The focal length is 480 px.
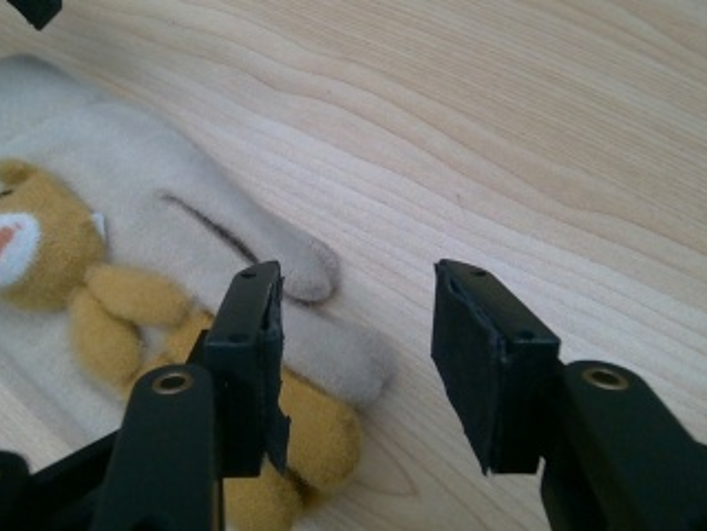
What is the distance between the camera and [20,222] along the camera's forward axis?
14.9 centimetres

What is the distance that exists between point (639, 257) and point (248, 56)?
186 mm

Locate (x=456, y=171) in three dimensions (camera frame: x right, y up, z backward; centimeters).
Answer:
(4.2, 3.8, -20.0)

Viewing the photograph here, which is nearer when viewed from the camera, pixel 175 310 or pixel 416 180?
pixel 175 310

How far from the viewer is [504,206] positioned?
19.4 centimetres

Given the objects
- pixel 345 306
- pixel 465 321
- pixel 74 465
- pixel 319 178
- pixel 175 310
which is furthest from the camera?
pixel 319 178

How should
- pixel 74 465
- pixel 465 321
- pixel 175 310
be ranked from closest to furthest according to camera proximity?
1. pixel 74 465
2. pixel 465 321
3. pixel 175 310

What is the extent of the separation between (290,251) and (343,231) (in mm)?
25

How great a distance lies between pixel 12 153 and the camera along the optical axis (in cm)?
16.6

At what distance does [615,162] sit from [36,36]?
0.898 feet

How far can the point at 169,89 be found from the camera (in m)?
0.21

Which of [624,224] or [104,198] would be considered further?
[624,224]

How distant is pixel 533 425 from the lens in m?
0.08

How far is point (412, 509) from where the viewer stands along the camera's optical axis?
15.0 cm

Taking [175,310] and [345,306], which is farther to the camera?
[345,306]

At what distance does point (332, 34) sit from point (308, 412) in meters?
0.18

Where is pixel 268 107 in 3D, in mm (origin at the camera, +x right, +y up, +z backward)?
(-38, 70, -210)

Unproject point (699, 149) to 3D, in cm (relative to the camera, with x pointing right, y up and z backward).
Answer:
(14.2, 4.8, -20.8)

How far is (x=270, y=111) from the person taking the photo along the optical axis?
0.687ft

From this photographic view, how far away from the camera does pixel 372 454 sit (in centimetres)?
15.6

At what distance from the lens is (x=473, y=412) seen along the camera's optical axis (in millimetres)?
84

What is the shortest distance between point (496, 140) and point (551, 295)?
70 mm

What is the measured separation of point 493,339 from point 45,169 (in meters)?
0.17
